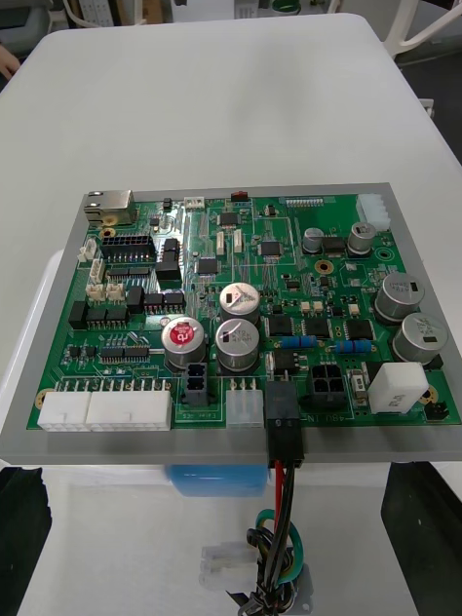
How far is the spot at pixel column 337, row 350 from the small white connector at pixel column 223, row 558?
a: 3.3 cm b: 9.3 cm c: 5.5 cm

b

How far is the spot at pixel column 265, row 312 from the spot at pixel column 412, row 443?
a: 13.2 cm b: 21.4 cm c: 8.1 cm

c

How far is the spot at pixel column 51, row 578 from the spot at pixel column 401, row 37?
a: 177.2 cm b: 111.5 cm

a

